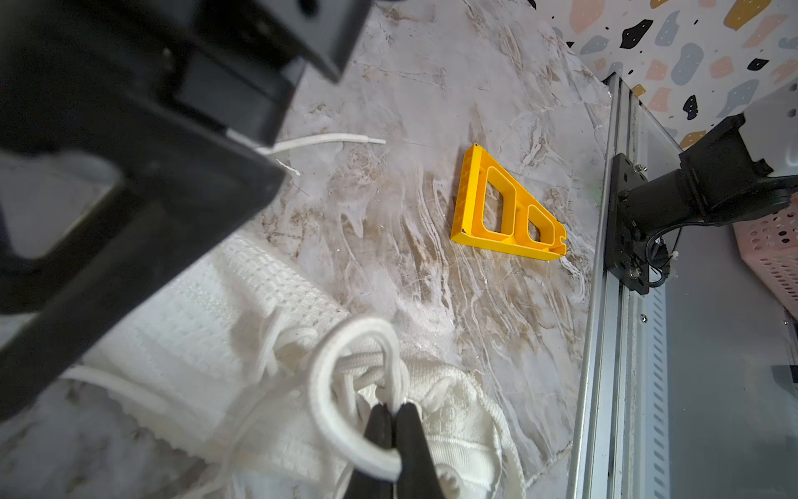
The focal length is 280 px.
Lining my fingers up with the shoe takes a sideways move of 6.5 cm left.
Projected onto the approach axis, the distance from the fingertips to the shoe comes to 2.5 cm.
